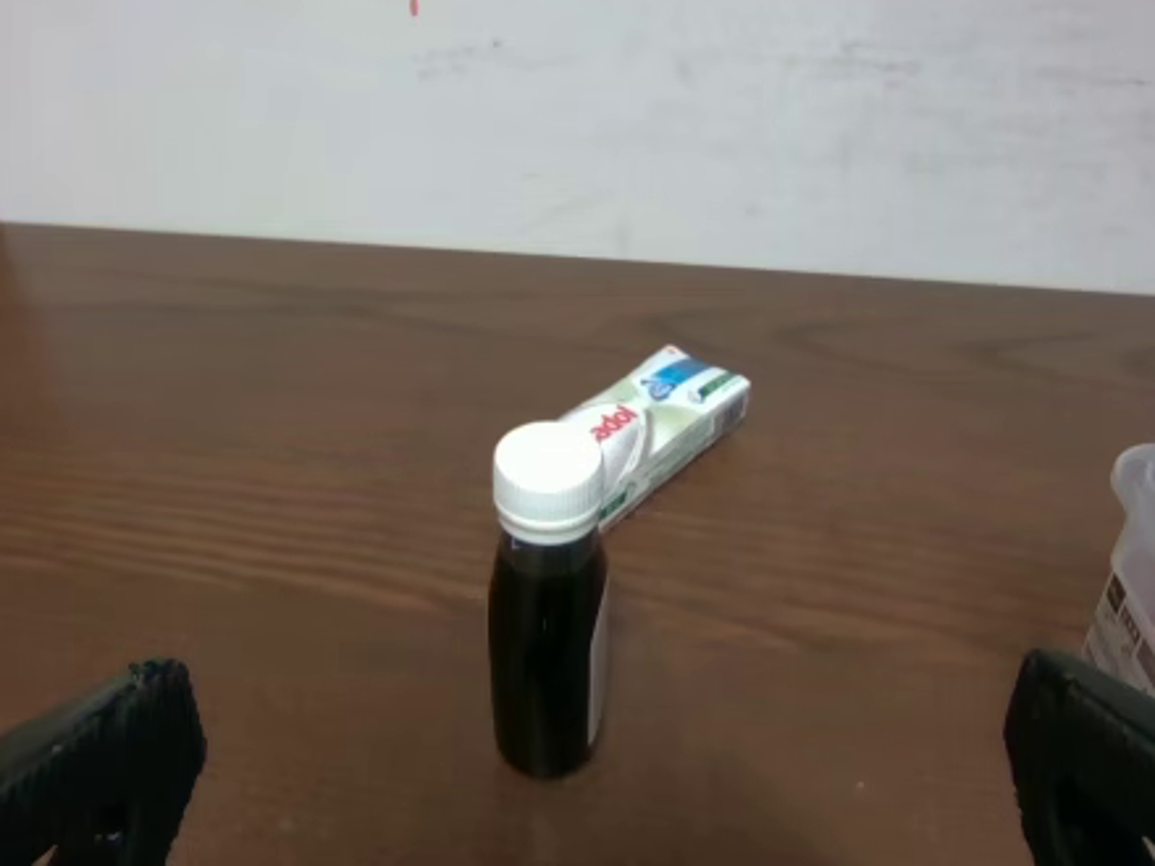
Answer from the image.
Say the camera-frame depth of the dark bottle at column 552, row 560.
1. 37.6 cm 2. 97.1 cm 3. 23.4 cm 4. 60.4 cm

3.

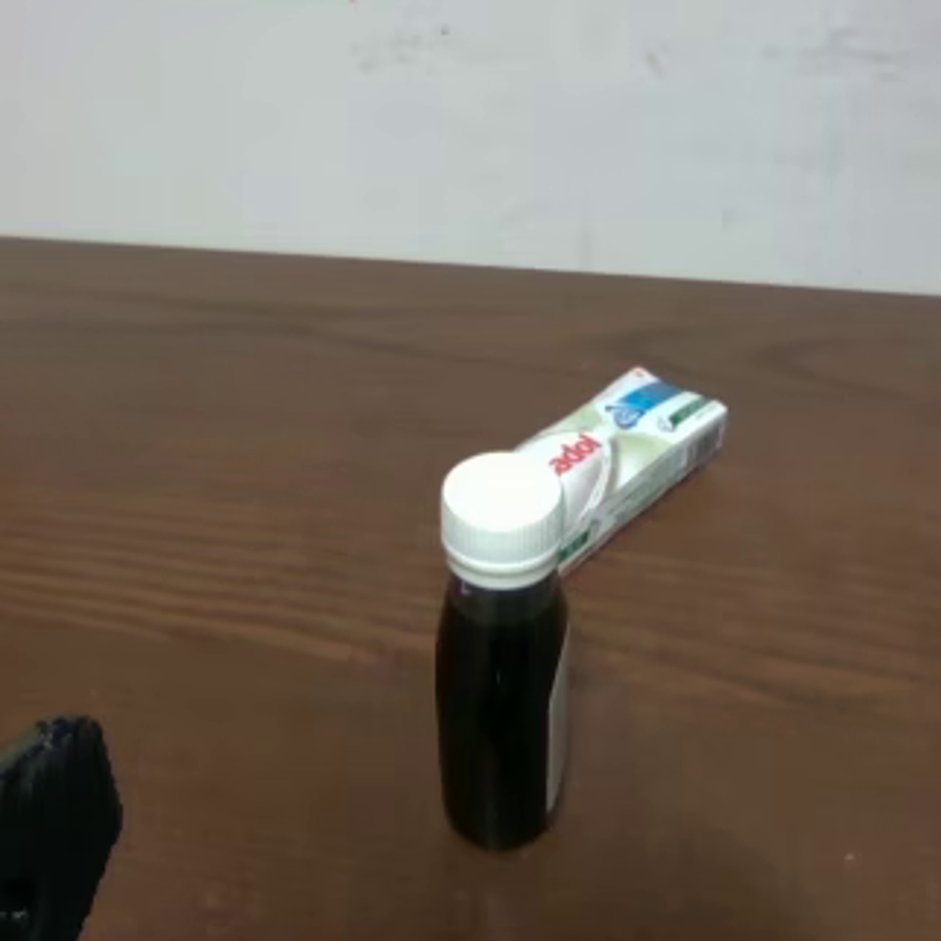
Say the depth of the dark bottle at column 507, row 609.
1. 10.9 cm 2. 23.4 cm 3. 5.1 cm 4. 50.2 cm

2.

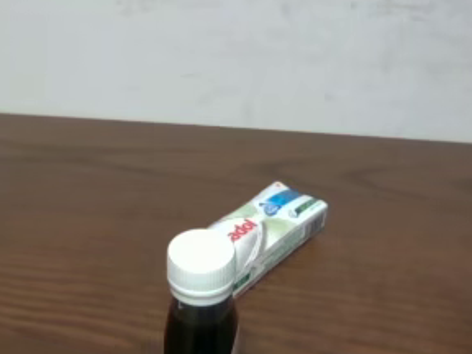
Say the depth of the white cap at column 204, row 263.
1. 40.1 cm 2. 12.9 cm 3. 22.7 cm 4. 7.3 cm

3.

